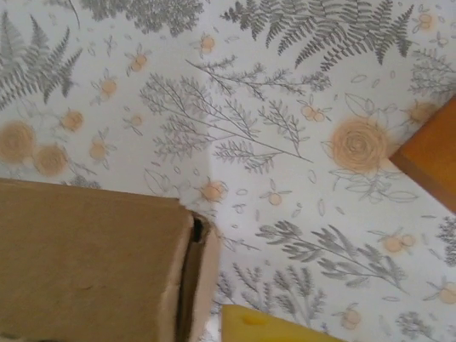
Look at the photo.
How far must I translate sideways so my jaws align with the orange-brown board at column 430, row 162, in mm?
right: 172 millimetres
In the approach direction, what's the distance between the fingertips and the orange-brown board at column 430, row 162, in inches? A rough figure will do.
6 inches
